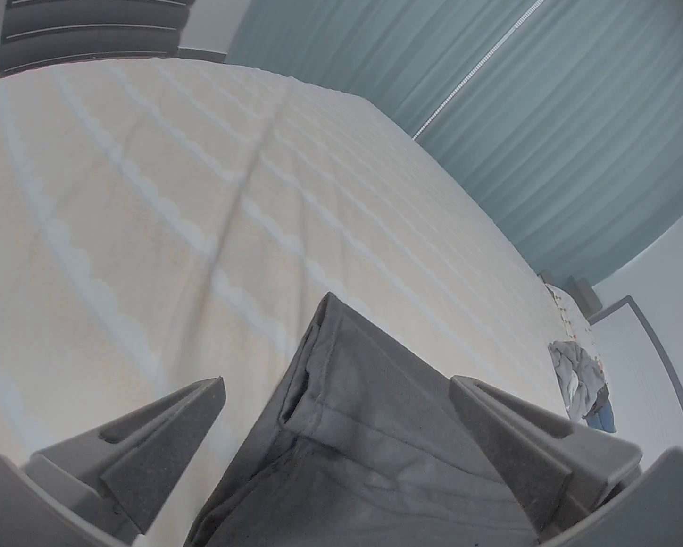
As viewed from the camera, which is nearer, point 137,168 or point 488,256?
point 137,168

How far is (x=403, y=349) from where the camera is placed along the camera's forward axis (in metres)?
0.220

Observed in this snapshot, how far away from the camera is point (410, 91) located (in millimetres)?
1235

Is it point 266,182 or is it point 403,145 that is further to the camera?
point 403,145

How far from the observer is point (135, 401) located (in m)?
0.094

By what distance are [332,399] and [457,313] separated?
0.259 m

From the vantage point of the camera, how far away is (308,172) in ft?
1.038

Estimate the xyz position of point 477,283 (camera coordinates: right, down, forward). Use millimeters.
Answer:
(277, 23, 464)

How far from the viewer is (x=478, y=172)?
4.361 feet

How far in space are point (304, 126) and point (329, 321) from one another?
384 mm

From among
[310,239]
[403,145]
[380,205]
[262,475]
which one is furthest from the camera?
[403,145]

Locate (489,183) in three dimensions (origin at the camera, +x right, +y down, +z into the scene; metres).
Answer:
(0.931, -0.554, 1.334)

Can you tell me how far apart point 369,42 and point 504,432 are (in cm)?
185.3

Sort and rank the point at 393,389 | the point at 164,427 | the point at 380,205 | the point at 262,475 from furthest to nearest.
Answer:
the point at 380,205
the point at 393,389
the point at 262,475
the point at 164,427

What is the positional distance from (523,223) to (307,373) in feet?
5.786

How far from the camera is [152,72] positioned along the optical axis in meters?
0.232

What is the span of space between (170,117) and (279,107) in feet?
0.756

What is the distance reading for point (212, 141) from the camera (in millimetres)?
239

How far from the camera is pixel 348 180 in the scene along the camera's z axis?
37.5 cm

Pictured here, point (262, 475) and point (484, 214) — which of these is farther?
point (484, 214)

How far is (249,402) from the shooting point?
5.16 inches

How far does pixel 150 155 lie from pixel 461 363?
410mm

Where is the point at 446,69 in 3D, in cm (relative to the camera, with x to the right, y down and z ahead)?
(62.5, -118.3, 109.0)
